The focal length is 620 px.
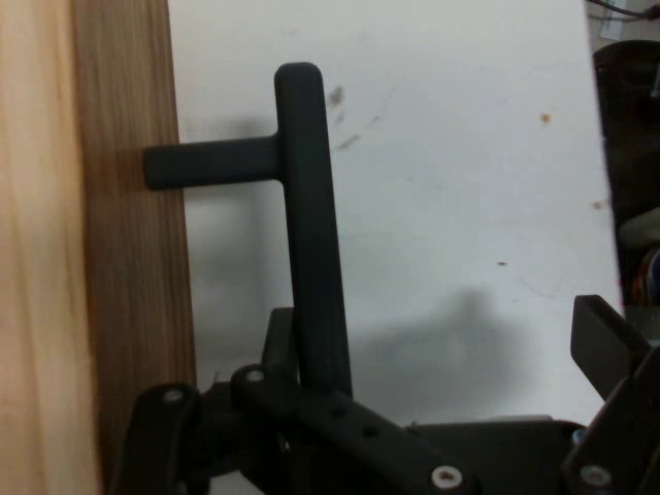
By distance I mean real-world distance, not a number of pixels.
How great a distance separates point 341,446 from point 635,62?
0.642 metres

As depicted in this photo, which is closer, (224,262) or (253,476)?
(253,476)

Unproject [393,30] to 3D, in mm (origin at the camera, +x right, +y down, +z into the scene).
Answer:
(25, -86, 249)

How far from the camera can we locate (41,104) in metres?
0.114

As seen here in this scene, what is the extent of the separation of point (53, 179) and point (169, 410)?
0.049 m

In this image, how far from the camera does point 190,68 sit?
248 millimetres

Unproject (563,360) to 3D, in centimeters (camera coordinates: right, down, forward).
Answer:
(8.6, 4.2, 23.4)

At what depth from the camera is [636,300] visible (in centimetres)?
60.4

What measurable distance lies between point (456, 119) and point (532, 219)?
0.049 meters

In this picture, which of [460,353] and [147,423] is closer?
[147,423]

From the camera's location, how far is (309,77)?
0.577 feet

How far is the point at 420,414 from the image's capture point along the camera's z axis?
0.232 metres

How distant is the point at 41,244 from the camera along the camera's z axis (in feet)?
0.376

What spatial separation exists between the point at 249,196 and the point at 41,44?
0.131 metres

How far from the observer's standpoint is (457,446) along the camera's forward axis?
0.367 ft

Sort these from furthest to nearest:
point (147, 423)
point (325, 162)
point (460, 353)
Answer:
point (460, 353) > point (325, 162) > point (147, 423)

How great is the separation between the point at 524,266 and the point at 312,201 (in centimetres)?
10.5

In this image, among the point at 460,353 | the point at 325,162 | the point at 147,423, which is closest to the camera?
the point at 147,423

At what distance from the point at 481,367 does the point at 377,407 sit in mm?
41

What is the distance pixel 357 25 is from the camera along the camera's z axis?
0.819ft

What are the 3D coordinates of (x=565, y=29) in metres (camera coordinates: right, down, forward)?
(0.093, -0.086, 0.249)

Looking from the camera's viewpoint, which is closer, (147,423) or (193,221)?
(147,423)

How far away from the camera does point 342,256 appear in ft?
0.785
